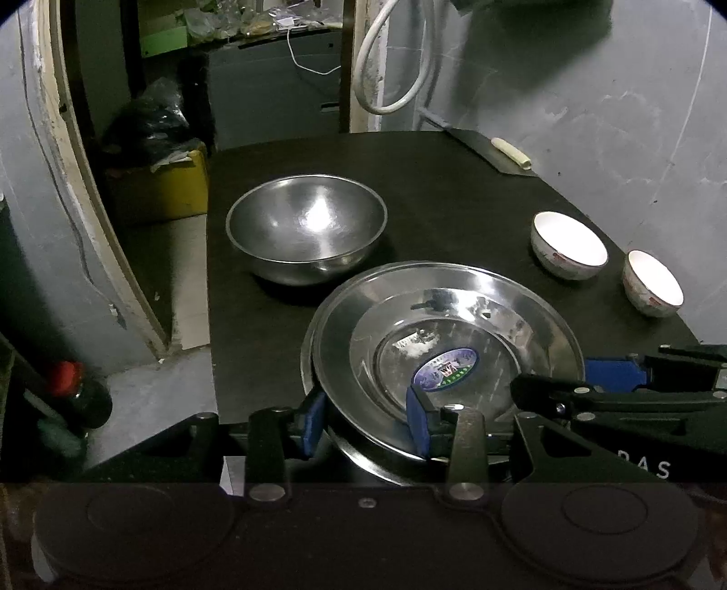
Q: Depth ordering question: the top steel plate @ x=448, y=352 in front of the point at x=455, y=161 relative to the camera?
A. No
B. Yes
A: B
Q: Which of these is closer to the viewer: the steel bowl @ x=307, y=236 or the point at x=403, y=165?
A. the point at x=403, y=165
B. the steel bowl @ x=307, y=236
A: B
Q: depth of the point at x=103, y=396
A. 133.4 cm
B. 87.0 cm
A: B
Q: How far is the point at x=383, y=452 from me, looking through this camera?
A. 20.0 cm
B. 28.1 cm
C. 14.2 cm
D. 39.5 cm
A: C
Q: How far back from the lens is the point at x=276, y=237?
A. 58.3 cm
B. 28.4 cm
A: B
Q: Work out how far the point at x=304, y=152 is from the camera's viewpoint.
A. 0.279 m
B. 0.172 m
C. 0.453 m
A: C
